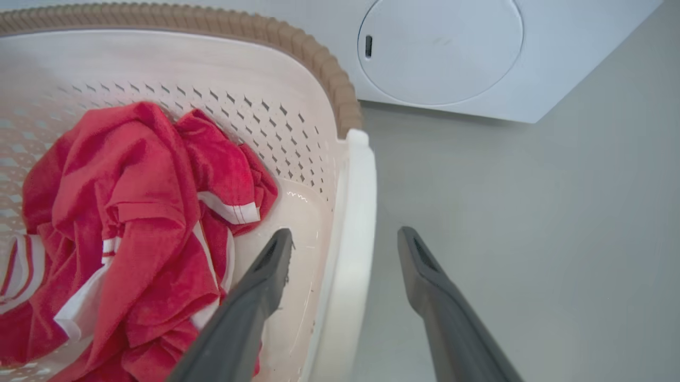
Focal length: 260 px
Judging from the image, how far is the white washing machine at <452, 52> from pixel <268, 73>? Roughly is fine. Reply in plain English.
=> About 118 mm, straight-line.
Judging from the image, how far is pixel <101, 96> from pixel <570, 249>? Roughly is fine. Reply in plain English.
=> Around 354 mm, point to point.
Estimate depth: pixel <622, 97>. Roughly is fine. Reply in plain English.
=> It's 232 mm away.
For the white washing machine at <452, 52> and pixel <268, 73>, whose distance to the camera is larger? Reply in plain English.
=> Probably the white washing machine at <452, 52>.
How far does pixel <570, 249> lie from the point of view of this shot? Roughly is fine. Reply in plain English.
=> Approximately 201 mm.
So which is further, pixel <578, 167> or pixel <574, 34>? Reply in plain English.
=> Pixel <578, 167> is further.
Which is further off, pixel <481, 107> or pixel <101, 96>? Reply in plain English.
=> Farther: pixel <481, 107>
